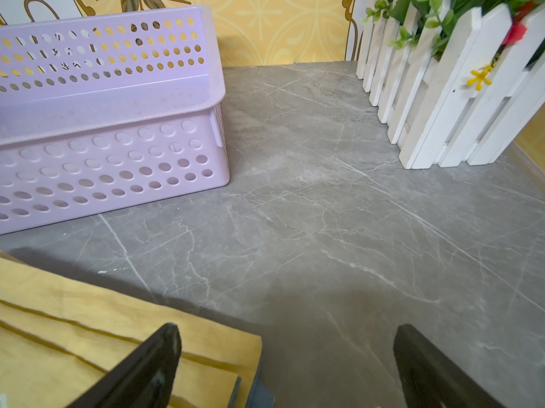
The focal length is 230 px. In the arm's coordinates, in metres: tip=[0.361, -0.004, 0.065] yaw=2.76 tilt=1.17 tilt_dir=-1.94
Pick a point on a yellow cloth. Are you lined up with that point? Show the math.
Yellow cloth: pixel (36, 323)
Where the gripper would land if it went straight down: (283, 360)
Error right in the image ≈ -0.154 m
Error up in the image ≈ 0.016 m
Image right, in the arm's axes = (cos(yaw), sin(yaw)) = (cos(2.76), sin(2.76)) = (-0.928, 0.372)
Image up, in the arm's axes = (-sin(yaw), cos(yaw)) = (-0.372, -0.928)
Move = error right · image right + error up · image up = -0.154 · (-0.928, 0.372) + 0.016 · (-0.372, -0.928) = (0.137, -0.072) m
Goal = tip + move = (0.361, -0.004) + (0.137, -0.072) = (0.498, -0.076) m
Distance to move = √(0.137² + (-0.072)²) = 0.155 m
Lined up (within 0.02 m)? 0.155 ≥ 0.02, so no
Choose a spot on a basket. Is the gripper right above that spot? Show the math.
Basket: pixel (86, 128)
Where the gripper would land if it went straight down: (283, 360)
Error right in the image ≈ -0.128 m
Error up in the image ≈ 0.109 m
Image right, in the arm's axes = (cos(yaw), sin(yaw)) = (cos(2.76), sin(2.76)) = (-0.928, 0.372)
Image up, in the arm's axes = (-sin(yaw), cos(yaw)) = (-0.372, -0.928)
Move = error right · image right + error up · image up = -0.128 · (-0.928, 0.372) + 0.109 · (-0.372, -0.928) = (0.078, -0.149) m
Goal = tip + move = (0.361, -0.004) + (0.078, -0.149) = (0.439, -0.153) m
Distance to move = √(0.078² + (-0.149)²) = 0.168 m
Lined up (within 0.02 m)? 0.168 ≥ 0.02, so no
